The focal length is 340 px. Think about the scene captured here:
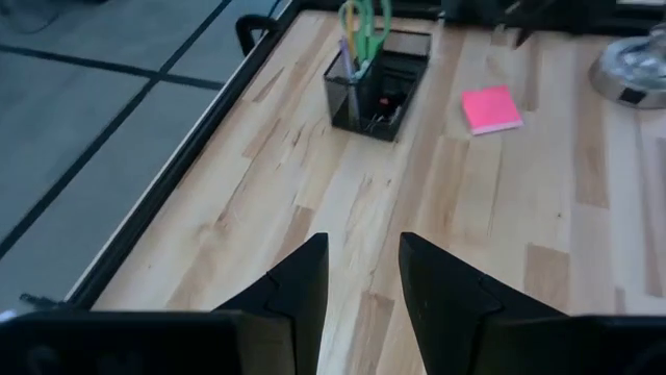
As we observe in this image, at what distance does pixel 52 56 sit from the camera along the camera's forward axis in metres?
2.355

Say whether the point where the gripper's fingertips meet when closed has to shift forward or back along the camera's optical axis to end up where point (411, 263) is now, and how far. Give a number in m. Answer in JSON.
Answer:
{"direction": "back", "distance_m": 0.019}

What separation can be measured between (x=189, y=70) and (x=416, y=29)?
184.5cm

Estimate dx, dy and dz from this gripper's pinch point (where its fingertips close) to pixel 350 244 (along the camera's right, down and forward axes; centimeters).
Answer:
(0.9, 5.0, 32.3)

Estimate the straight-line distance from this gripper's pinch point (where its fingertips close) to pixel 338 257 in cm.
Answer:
32.2

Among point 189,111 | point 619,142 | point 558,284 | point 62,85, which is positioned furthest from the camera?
point 62,85

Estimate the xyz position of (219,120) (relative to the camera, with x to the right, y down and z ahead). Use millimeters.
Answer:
(-200, -121, 577)

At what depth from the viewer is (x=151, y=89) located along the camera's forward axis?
203.5cm

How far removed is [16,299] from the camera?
4.434ft

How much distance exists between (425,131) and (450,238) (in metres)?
0.181

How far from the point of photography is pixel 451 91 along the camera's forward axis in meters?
0.566

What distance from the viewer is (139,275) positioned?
43.8 centimetres

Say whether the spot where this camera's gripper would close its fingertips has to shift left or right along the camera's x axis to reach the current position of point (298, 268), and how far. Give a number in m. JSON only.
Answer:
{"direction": "left", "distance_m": 0.019}

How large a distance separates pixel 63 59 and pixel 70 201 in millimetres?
1364

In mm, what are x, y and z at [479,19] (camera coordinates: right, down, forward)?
(279, -332, 649)

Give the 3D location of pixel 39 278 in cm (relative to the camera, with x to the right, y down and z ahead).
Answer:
(-123.8, 36.8, 139.2)

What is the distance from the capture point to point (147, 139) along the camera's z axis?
179.0 centimetres

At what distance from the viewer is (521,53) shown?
60.0 centimetres

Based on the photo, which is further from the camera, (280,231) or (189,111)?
(189,111)

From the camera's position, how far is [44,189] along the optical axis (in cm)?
165.7

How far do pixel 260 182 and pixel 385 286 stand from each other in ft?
0.772

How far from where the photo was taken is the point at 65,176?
169.5cm

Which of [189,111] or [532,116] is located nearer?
[532,116]

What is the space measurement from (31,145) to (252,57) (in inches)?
75.58

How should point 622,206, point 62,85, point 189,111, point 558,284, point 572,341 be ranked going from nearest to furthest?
point 572,341 < point 558,284 < point 622,206 < point 189,111 < point 62,85

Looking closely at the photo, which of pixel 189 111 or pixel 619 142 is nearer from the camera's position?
pixel 619 142

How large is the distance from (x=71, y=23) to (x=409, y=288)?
3.501 metres
